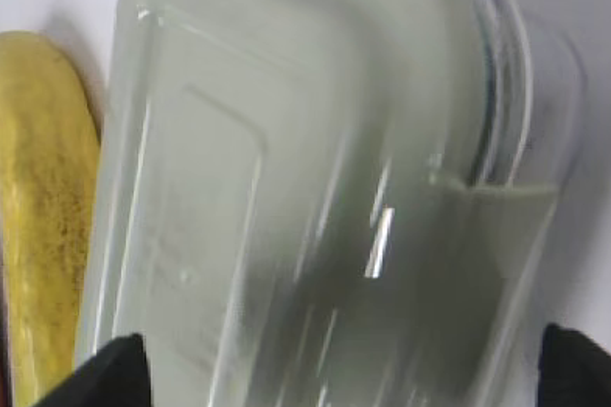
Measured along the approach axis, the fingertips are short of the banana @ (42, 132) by 6.8 inches.
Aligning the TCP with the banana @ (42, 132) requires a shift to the left.
